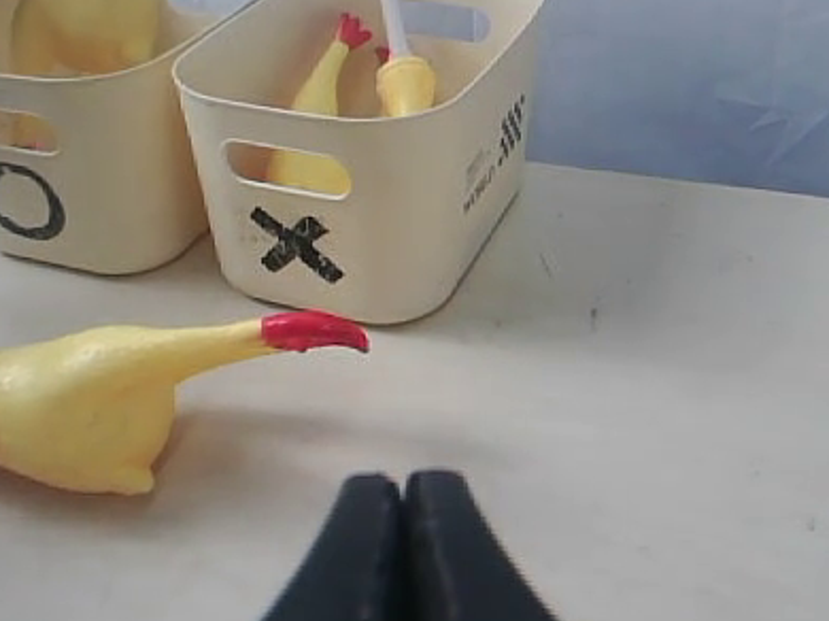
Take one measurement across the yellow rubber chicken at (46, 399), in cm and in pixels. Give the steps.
True size ≈ 6.9 cm
Edge pixels: (43, 344), (52, 486)
Size in the image = √((52 − 43)² + (486 − 344)²) = 142 px
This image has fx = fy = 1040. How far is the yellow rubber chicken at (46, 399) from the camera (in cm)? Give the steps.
Distance = focal length × true size ÷ size in the image = 1040 × 6.9 ÷ 142 = 50.5 cm
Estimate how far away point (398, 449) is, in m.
0.55
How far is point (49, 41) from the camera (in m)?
0.68
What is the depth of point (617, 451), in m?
0.54
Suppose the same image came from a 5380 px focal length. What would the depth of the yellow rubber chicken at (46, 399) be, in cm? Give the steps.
Distance = focal length × true size ÷ size in the image = 5380 × 6.9 ÷ 142 = 261.4 cm
